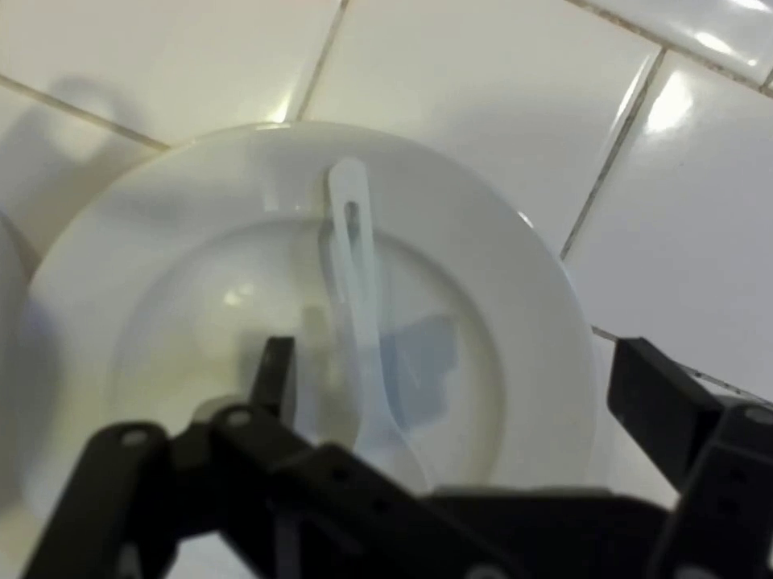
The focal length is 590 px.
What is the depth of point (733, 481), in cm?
8.9
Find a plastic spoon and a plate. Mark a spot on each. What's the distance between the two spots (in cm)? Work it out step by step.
Plastic spoon: at (385, 449), depth ≈ 21.9 cm
Plate: at (180, 272), depth ≈ 21.6 cm
Gap in the image plane ≈ 10.0 cm
Depth gap = 21.9 - 21.6 = 0.3 cm
Total distance = √(gap in the image plane² + depth gap²) = √(10.0² + 0.3²) = 10.0 cm
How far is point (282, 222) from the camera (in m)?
0.212
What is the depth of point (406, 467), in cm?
22.3
